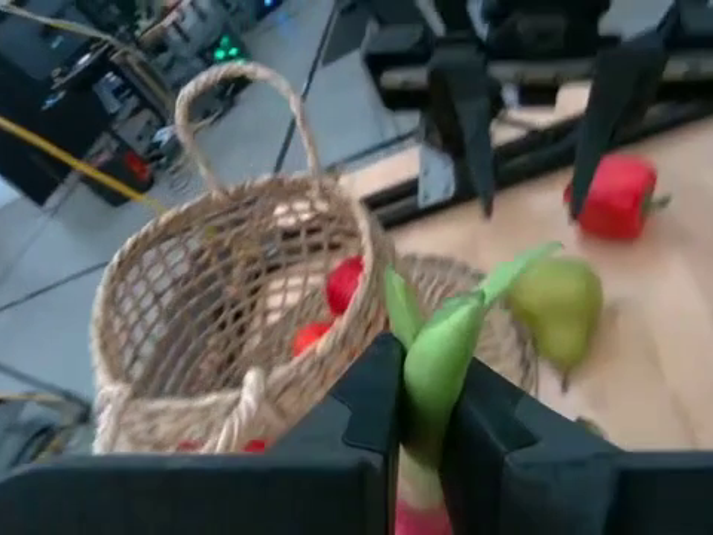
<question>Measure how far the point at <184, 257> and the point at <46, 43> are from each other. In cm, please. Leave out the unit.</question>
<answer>412.2</answer>
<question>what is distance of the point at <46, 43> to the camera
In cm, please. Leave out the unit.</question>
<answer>364.1</answer>
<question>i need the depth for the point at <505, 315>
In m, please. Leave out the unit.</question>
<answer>0.472</answer>
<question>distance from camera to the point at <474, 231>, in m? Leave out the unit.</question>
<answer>0.581</answer>
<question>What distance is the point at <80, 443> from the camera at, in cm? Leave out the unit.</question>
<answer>218.7</answer>
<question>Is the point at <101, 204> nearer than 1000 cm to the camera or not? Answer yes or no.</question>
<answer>Yes.</answer>
